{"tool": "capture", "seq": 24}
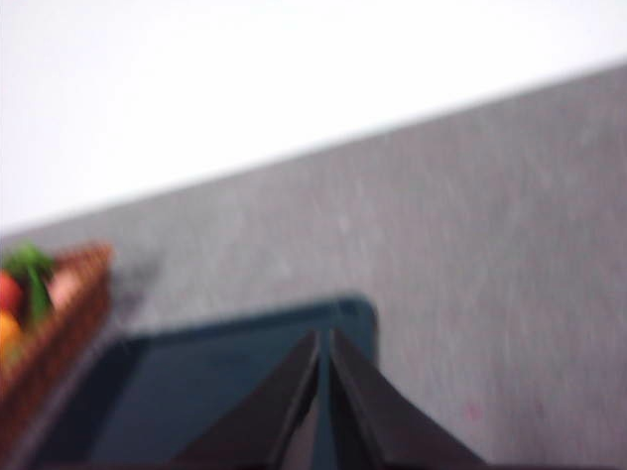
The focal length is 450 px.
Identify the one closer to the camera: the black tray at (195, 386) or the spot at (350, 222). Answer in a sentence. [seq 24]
Looking at the black tray at (195, 386) and the spot at (350, 222), what sits nearer the lens is the black tray at (195, 386).
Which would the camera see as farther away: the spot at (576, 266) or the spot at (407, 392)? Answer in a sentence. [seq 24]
Between the spot at (576, 266) and the spot at (407, 392), the one lying at greater depth is the spot at (576, 266).
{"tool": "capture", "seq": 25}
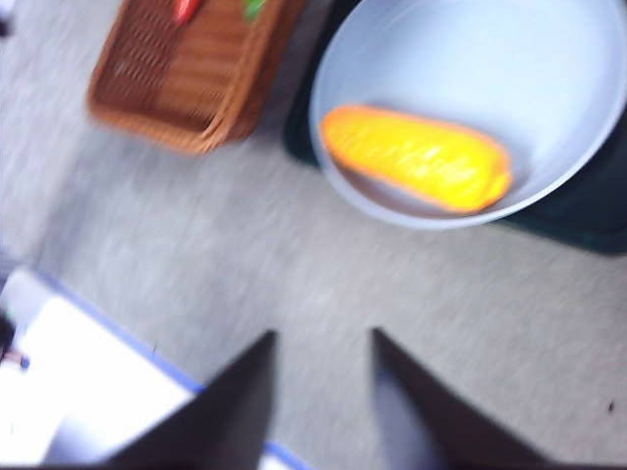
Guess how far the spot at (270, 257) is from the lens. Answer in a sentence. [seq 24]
Looking through the camera, the spot at (270, 257) is about 49.9 cm away.
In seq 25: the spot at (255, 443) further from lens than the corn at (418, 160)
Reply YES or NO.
NO
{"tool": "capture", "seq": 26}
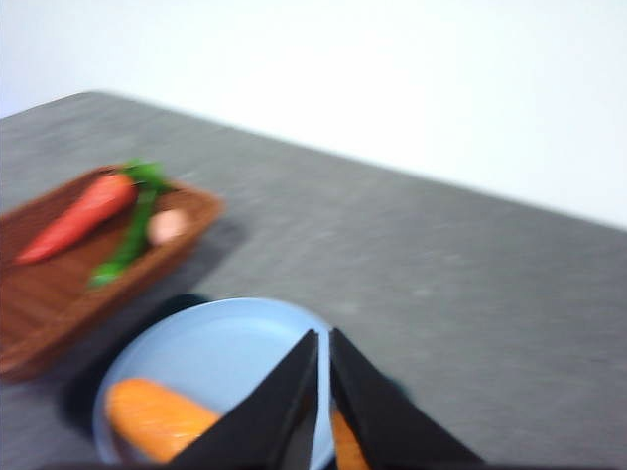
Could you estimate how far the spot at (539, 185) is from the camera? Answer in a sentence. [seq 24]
The z-distance from the camera to the spot at (539, 185) is 44.9 cm.
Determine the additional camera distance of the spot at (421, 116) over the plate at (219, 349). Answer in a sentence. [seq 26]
The difference in camera distance, the spot at (421, 116) minus the plate at (219, 349), is 27.8 cm.
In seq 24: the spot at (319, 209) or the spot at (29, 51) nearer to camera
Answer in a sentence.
Comparing the spot at (319, 209) and the spot at (29, 51), the smaller distance from the camera belongs to the spot at (319, 209).
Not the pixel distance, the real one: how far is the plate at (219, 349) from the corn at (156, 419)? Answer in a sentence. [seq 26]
As the crow flies, the plate at (219, 349) to the corn at (156, 419) is 10.8 cm.
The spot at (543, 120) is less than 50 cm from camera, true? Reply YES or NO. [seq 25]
YES
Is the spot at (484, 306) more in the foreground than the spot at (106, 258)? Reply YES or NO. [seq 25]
YES
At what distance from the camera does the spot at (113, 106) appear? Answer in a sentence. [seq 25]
The distance between the camera and the spot at (113, 106) comes out to 44.2 cm.
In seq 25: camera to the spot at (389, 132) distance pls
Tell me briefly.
The depth of the spot at (389, 132) is 28.0 cm.
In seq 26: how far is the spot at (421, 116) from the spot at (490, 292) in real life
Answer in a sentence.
The distance separating the spot at (490, 292) and the spot at (421, 116) is roughly 31.3 cm.
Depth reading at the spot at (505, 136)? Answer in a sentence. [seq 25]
Looking through the camera, the spot at (505, 136) is about 28.6 cm away.
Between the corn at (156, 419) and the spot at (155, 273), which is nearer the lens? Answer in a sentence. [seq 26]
From the camera's viewpoint, the closer of the spot at (155, 273) and the corn at (156, 419) is the corn at (156, 419).
